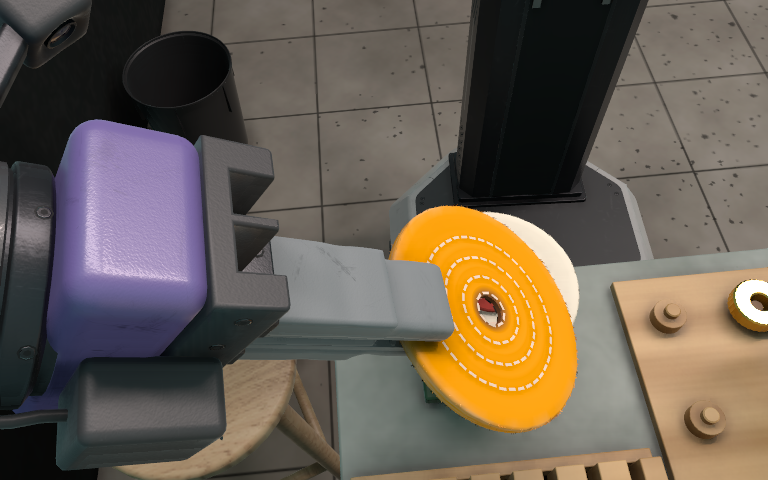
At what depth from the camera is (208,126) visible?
4.646 ft

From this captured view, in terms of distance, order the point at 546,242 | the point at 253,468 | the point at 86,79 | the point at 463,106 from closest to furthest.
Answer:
the point at 546,242 < the point at 463,106 < the point at 253,468 < the point at 86,79

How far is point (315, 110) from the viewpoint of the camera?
1.67 m

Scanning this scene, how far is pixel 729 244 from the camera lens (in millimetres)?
1418

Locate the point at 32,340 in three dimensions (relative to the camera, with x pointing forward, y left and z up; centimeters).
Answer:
(14.1, 7.9, -2.3)

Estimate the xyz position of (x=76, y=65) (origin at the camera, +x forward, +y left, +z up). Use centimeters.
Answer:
(127.6, 62.3, 35.3)

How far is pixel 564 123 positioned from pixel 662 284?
1.993 feet

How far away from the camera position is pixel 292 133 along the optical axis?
5.362 feet

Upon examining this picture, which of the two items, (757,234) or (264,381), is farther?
(757,234)

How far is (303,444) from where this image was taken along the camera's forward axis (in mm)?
936

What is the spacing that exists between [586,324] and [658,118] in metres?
1.35

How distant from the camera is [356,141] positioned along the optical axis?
63.50 inches

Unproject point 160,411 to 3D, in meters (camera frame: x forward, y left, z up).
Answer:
(0.155, 0.055, -0.042)

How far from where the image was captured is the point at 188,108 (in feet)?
4.41

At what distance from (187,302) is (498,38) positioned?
80.5 centimetres

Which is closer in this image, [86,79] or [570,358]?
[570,358]

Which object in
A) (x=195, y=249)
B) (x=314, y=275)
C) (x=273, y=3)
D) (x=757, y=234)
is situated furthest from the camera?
(x=273, y=3)

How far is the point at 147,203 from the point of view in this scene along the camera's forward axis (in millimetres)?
144

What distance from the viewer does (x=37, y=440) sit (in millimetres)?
1009

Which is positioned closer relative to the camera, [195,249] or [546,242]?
[195,249]

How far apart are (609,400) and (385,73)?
4.720 feet

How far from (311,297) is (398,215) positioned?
1.04 m

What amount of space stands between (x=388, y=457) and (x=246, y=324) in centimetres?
28.3
